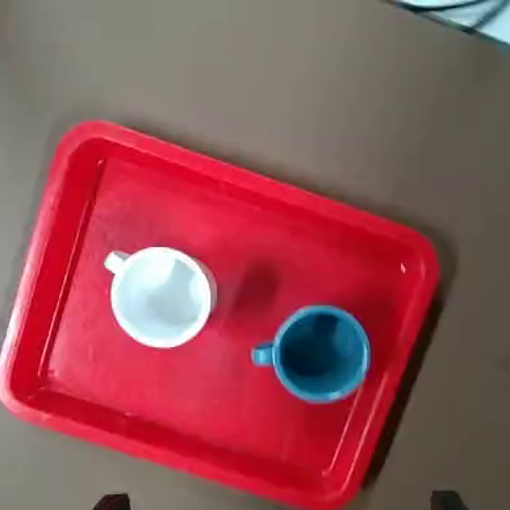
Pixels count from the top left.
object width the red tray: 330 mm
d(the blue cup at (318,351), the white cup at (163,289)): 147 mm
